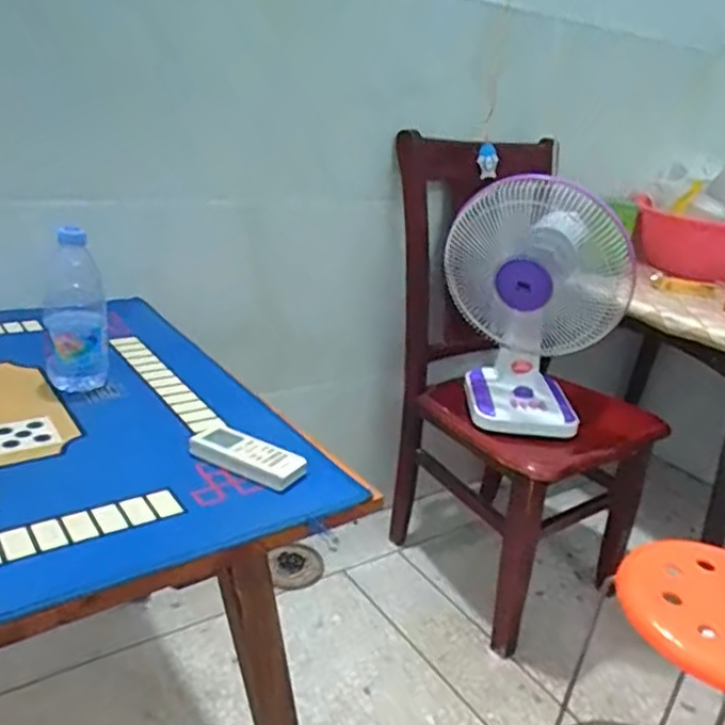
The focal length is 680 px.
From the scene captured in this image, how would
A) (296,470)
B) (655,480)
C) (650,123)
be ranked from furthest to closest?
(655,480) > (650,123) > (296,470)

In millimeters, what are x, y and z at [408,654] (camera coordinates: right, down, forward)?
(91, 574, 1338)

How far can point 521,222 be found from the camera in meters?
1.22

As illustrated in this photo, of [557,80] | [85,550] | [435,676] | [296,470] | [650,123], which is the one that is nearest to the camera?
[85,550]

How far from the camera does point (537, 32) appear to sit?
4.569 feet

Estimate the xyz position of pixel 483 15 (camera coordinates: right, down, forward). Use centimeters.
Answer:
(23.1, -66.2, 129.7)

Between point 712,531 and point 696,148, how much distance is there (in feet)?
3.17

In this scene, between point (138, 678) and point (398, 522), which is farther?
point (398, 522)

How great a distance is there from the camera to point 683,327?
1333 mm

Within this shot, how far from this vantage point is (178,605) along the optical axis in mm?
1340

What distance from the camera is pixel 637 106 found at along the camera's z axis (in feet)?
5.35

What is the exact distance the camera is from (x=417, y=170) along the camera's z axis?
1.27m

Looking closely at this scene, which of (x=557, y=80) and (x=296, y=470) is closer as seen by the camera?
(x=296, y=470)

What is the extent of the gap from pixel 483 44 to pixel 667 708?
1.28 m

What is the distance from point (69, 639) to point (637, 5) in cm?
174.7

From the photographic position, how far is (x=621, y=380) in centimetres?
200.5

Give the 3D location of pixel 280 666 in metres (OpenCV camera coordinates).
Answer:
(-0.091, 0.339, 0.758)

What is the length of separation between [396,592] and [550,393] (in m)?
0.56

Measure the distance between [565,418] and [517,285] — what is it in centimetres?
30.1

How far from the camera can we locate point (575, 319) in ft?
4.07

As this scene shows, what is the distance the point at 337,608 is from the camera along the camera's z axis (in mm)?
1411

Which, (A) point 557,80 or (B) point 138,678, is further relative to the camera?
(A) point 557,80

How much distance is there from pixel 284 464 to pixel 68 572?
216 millimetres
